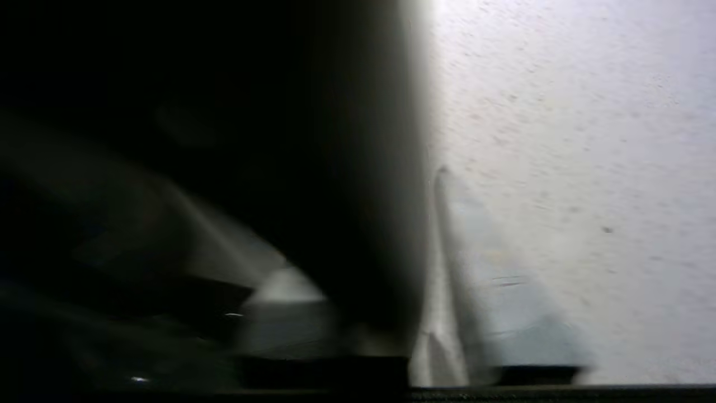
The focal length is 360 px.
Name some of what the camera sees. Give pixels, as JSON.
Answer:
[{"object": "dark kettle", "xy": [251, 140]}]

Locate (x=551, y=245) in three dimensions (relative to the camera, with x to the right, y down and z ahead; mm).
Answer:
(103, 23, 193)

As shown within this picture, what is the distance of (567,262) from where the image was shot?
0.188 m

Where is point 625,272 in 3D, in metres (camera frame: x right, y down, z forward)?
(0.138, 0.036, 0.184)

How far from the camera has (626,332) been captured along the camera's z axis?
0.171 meters

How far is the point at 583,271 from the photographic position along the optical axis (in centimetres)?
18.6

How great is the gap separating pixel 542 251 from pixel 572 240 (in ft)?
0.060

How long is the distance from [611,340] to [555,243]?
0.169ft

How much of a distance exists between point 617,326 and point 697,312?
4.0 centimetres

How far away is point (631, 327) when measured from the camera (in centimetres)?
17.2

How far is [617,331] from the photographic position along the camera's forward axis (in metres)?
0.172

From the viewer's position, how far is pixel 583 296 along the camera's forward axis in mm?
180

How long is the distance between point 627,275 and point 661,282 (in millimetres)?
16

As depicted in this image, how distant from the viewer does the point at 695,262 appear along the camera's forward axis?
184 millimetres

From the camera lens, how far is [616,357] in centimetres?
16.6
